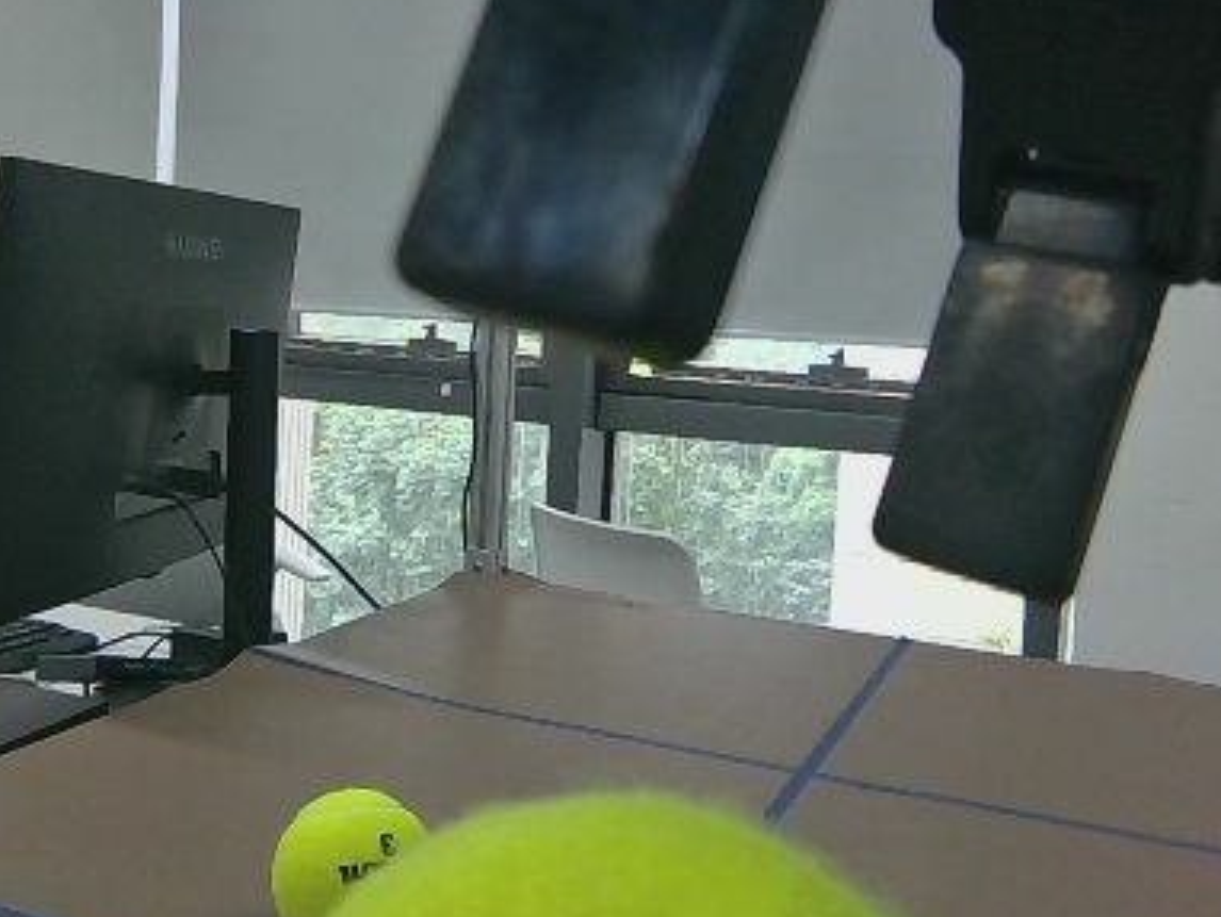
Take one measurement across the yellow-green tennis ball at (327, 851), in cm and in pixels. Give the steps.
True size: about 6.1 cm
Edges: (274, 896), (392, 798)
Size in the image = sqrt((392 - 274)^2 + (896 - 798)^2) = 153 px
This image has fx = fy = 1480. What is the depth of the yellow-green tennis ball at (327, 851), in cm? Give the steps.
Distance = focal length * true size / size in the image = 1480 * 6.1 / 153 = 59.0 cm
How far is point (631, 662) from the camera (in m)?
1.112
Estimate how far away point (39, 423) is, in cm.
101.9
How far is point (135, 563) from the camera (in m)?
1.178
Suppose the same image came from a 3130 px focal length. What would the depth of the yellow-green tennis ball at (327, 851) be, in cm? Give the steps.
Distance = focal length * true size / size in the image = 3130 * 6.1 / 153 = 124.8 cm
